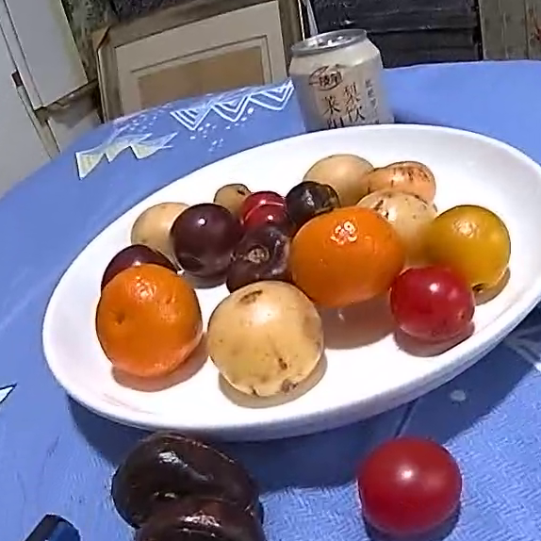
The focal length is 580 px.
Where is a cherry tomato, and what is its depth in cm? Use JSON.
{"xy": [409, 484], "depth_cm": 16.4}
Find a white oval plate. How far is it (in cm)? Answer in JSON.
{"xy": [512, 183], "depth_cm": 27.5}
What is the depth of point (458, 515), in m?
0.179
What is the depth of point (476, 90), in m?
0.446
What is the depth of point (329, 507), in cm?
19.2
